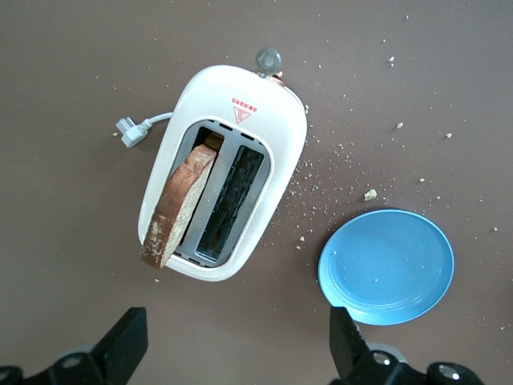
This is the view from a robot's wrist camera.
### how much further does the gripper need to advance to be level with the blue plate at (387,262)
[a] 0.069 m [b] 0.312 m [c] 0.147 m
[b] 0.312 m

### You're looking through the wrist camera. How would you move to aim straight at the bread slice?
[a] 0.049 m right and 0.058 m down [b] 0.049 m right and 0.058 m up [c] 0.049 m left and 0.058 m up [d] 0.049 m left and 0.058 m down
[c] 0.049 m left and 0.058 m up

### How far is the bread slice from where the picture was taken?
[a] 0.074 m [b] 0.240 m [c] 0.134 m [d] 0.041 m
[b] 0.240 m

### how much left or right till im lined up with the blue plate
[a] 0.209 m right [b] 0.209 m left
[a] 0.209 m right

